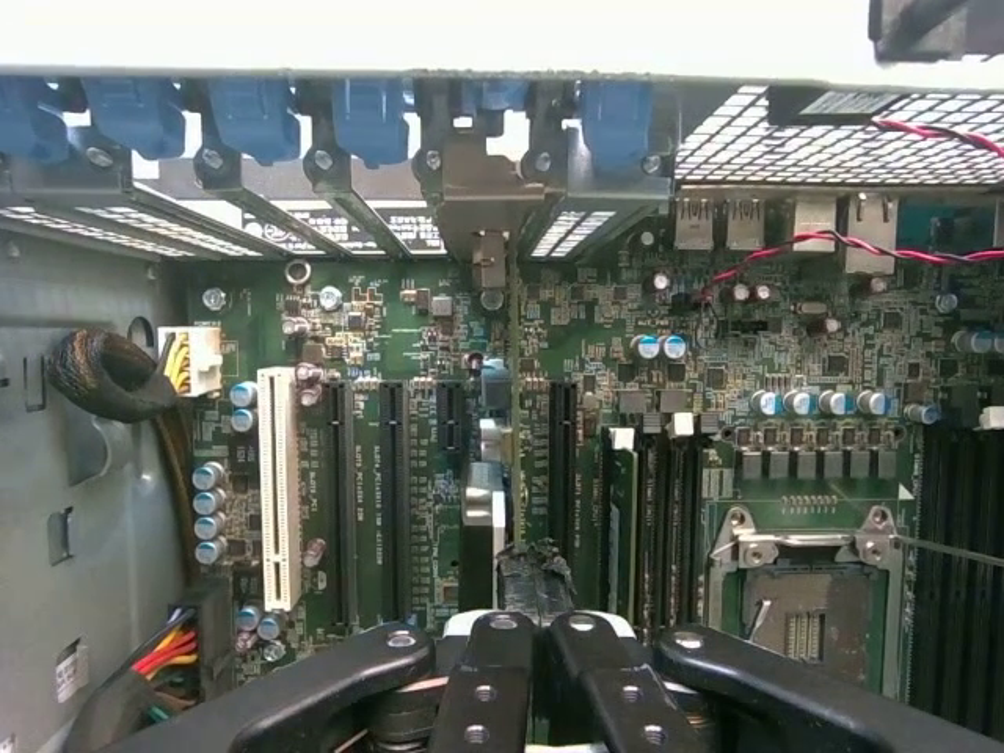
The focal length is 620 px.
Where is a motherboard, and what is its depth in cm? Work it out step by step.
Location: (702, 443)
Edges: (194, 442), (919, 457)
Apparent span = sqrt((919 - 194)^2 + (457 - 442)^2) = 725 px
True span ≈ 27.4 cm
Distance = focal length * true span / apparent span = 620 * 27.4 / 725 = 23.4 cm
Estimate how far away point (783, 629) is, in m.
0.237
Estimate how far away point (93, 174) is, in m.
0.113
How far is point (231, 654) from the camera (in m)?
0.223
